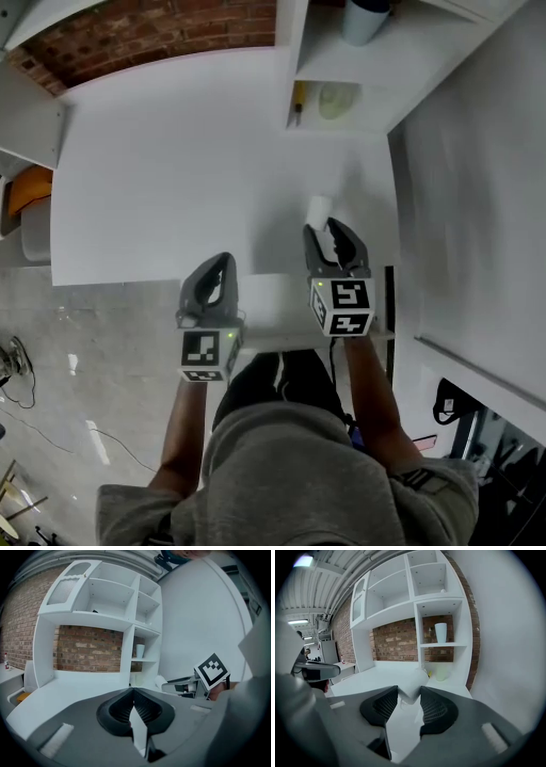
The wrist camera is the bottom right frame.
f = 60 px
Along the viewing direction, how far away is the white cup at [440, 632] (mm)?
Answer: That's 372 mm.
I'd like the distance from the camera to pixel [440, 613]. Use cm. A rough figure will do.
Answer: That's 42 cm.
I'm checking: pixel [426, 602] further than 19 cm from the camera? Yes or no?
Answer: yes
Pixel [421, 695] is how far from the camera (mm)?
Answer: That's 96 mm.
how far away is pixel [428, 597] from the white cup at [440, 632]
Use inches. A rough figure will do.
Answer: Straight line: 9 in.
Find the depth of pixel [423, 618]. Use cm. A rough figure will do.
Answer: Depth: 59 cm.
